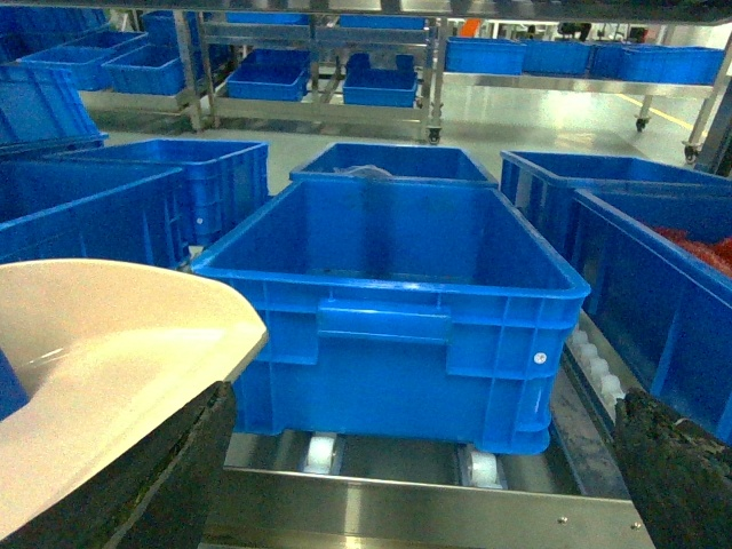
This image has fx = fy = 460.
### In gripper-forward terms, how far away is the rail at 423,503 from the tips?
Approximately 14.7 centimetres.

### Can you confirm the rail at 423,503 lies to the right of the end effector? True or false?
True.

